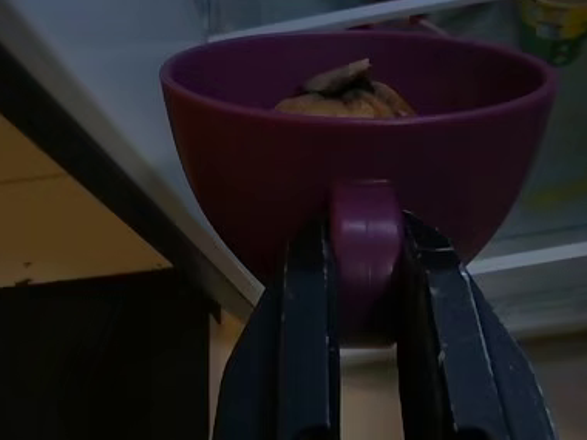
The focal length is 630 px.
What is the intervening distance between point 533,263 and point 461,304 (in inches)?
18.01

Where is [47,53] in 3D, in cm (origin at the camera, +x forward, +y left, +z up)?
(22.2, 8.7, 5.9)

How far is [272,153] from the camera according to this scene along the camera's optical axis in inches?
4.48

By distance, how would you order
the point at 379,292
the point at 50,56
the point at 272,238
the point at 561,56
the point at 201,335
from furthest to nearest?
the point at 201,335
the point at 561,56
the point at 50,56
the point at 272,238
the point at 379,292

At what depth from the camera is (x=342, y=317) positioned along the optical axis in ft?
0.330

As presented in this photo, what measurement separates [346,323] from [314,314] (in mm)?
21

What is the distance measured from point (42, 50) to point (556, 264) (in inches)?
17.07

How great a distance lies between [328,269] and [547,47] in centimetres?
50.6

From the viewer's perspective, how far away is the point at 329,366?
0.075 m

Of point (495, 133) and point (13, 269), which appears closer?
point (495, 133)

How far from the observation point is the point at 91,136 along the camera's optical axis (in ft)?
0.869

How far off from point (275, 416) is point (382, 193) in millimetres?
47

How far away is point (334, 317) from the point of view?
0.083 meters

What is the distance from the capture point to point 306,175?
0.114 meters

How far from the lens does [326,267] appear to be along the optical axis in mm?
90

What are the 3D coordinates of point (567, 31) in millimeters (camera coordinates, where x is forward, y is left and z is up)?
(494, -228, 156)

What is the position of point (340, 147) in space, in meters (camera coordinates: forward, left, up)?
(0.108, -0.008, 0.013)

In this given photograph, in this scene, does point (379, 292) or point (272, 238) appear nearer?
point (379, 292)

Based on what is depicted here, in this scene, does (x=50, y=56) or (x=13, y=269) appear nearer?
(x=50, y=56)

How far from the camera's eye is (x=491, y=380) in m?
0.072

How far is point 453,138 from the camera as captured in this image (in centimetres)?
11.0

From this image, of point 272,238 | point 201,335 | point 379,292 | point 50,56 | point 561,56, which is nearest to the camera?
point 379,292
